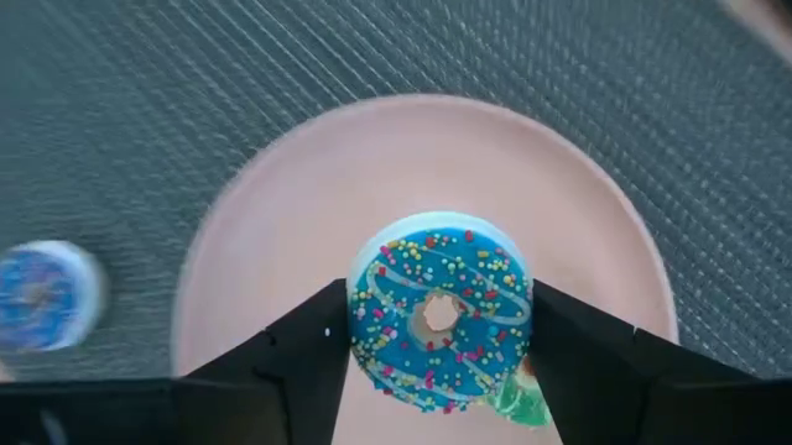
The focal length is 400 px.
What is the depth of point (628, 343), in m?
0.069
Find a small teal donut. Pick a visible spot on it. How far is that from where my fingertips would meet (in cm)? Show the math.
Where the fingertips would meet: at (435, 293), depth: about 10.9 cm
Small teal donut: at (441, 255), depth: about 8.9 cm
Ahead = object depth - fingertip depth = 8.9 - 10.9 = -2.0 cm
Right of the fingertips: about -0.1 cm
Down from the fingertips: about -1.2 cm
Total distance = sqrt(ahead^2 + right^2 + down^2) = sqrt((-2.0)^2 + (-0.1)^2 + (-1.2)^2) = 2.3 cm
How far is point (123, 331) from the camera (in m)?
0.192
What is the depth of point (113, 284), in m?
0.193
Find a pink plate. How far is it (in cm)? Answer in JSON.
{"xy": [397, 156], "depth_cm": 17.5}
